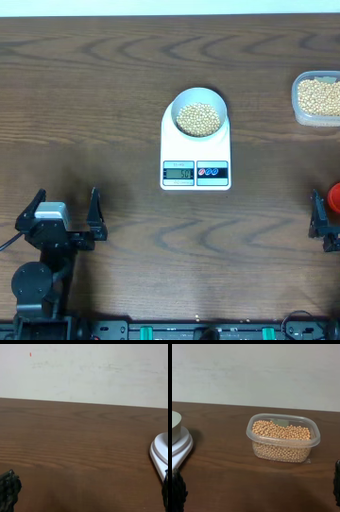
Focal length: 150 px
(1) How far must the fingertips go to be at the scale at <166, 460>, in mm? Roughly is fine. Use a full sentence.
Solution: From the fingertips, the distance to the scale at <166, 460> comes to 270 mm.
